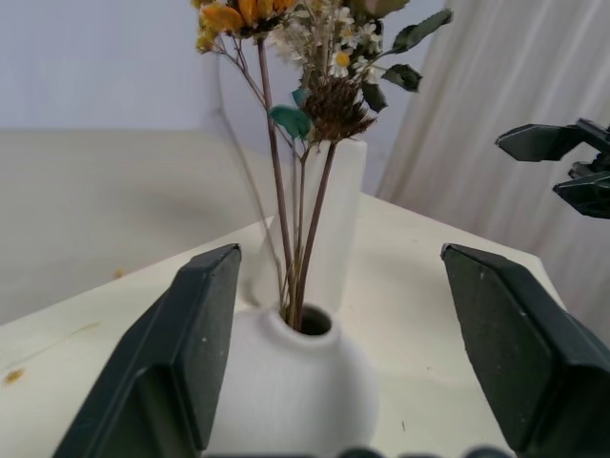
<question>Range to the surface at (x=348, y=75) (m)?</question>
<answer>0.23 metres</answer>
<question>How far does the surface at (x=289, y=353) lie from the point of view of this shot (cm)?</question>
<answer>12 centimetres</answer>
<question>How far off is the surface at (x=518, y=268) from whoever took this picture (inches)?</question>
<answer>3 inches</answer>
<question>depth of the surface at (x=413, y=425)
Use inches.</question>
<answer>9 inches</answer>
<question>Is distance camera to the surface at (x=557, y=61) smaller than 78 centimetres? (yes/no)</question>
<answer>no</answer>
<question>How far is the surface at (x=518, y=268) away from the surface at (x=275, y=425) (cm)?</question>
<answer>8 centimetres</answer>
